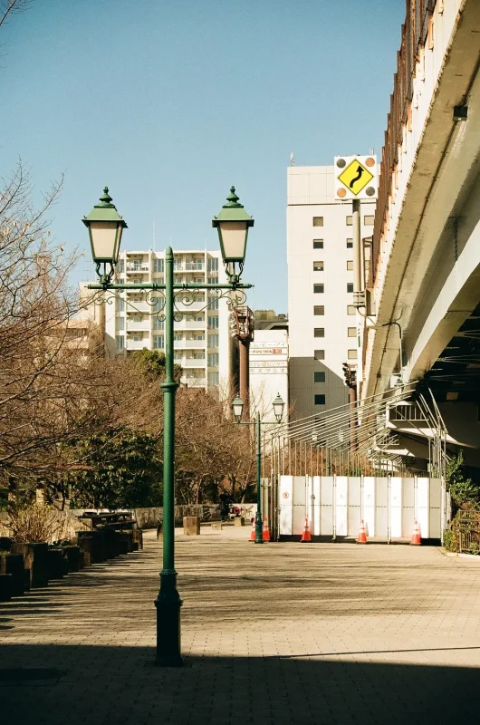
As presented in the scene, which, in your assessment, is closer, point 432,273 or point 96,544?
point 432,273

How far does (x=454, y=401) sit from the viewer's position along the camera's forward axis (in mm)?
30016

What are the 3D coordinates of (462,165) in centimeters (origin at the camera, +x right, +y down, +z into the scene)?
(233, -206, 1020)

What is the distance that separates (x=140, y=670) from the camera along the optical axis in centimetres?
899

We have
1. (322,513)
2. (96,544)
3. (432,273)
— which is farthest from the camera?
(322,513)

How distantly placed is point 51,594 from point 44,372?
11.2 feet

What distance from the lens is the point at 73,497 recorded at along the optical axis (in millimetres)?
37438

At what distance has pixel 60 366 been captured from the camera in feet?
67.6

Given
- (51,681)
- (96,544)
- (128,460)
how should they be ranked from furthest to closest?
(128,460) > (96,544) > (51,681)

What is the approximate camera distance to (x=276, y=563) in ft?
72.2

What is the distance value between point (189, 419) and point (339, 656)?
138ft

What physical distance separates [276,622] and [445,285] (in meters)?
5.56

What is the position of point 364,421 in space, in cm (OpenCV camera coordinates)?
(433, 206, 3394)

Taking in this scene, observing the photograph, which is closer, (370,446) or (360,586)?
(360,586)

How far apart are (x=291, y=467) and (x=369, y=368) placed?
6.49 meters

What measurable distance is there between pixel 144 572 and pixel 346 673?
35.4ft

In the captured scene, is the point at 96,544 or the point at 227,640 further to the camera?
the point at 96,544

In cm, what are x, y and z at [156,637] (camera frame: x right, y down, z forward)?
(-90, 297, 1052)

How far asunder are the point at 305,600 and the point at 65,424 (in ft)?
27.2

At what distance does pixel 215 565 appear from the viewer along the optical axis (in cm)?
2120

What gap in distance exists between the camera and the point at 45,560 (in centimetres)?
1573

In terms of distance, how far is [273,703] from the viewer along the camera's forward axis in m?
7.68

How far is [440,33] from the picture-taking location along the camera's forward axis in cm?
885
